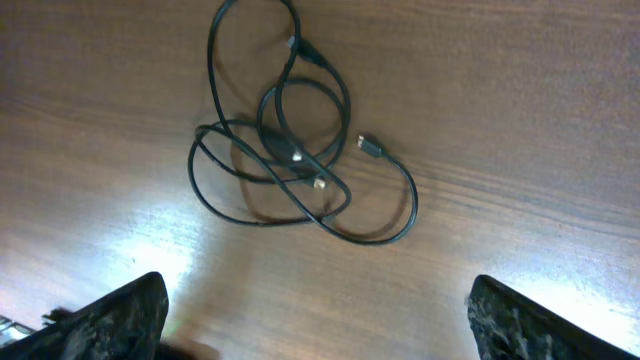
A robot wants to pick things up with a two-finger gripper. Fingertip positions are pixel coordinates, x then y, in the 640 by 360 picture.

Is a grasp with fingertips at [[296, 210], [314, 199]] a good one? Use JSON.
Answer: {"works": true}

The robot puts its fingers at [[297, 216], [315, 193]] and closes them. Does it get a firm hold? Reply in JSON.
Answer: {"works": true}

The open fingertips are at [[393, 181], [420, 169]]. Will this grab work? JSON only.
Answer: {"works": true}

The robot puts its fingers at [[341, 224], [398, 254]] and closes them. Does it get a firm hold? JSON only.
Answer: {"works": false, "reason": "misses"}

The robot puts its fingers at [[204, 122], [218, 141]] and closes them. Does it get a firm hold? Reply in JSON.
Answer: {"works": true}

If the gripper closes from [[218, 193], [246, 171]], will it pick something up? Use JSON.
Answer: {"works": false, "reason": "misses"}

